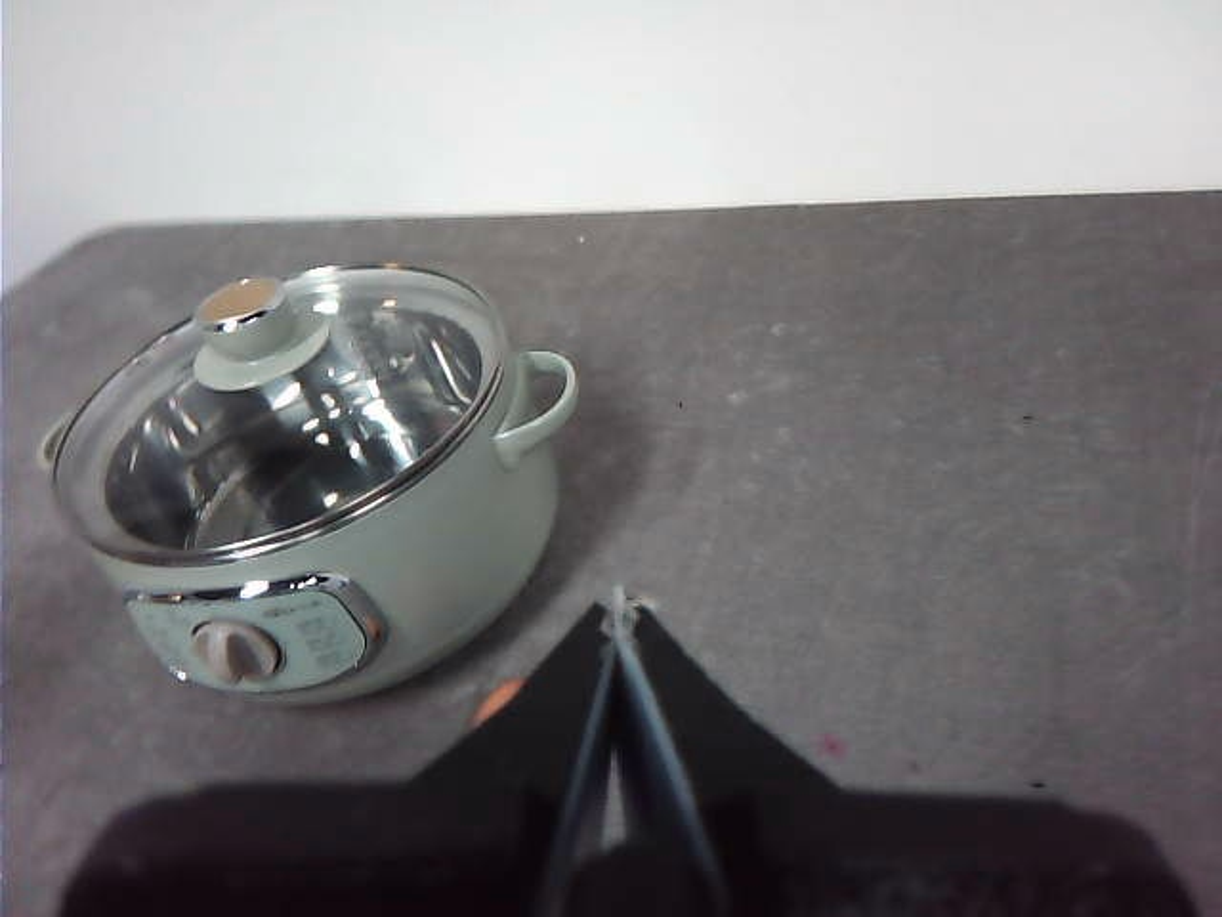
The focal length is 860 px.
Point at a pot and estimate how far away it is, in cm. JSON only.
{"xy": [392, 545], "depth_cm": 39.6}
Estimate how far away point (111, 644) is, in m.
0.528
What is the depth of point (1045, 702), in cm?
40.2
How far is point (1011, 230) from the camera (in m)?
0.683
